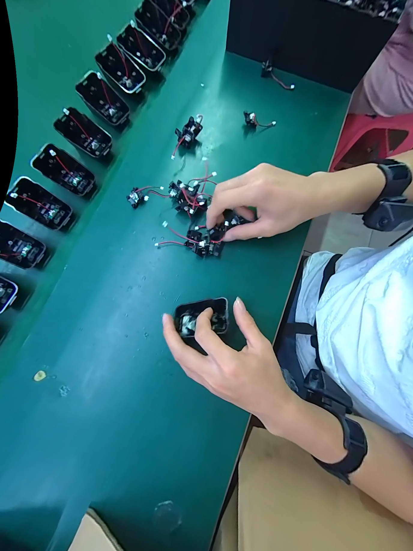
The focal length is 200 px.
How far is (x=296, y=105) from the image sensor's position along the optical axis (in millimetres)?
332

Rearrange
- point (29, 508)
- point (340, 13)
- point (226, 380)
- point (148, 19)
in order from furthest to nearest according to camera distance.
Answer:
point (148, 19) → point (340, 13) → point (29, 508) → point (226, 380)

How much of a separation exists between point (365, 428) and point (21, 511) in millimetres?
419

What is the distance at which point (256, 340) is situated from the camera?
0.224 meters

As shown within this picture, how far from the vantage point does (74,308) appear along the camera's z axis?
265 mm

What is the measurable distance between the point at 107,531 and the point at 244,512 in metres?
0.149

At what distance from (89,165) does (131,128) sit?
98mm

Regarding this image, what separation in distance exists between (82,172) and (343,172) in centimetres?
35.9

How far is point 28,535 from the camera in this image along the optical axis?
222 mm

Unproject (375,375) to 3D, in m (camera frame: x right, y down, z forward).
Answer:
(0.221, 0.131, 0.263)

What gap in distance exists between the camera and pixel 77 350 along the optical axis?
0.828 feet

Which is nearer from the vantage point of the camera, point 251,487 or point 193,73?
point 251,487

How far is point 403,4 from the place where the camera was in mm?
286

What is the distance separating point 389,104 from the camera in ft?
2.018

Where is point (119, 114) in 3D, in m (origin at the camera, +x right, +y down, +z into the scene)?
(-0.139, -0.257, 0.320)

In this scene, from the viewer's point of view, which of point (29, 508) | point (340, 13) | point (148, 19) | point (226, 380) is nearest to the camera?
point (226, 380)

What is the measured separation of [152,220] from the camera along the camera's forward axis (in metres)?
0.289

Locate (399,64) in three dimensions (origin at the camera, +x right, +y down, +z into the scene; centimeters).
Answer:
(51.5, -56.3, 53.4)

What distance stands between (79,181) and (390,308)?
458 mm

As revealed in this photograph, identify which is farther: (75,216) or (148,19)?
(148,19)

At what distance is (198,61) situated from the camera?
34.8 centimetres

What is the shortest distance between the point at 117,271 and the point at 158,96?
31.9 cm

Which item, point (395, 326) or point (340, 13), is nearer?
point (395, 326)
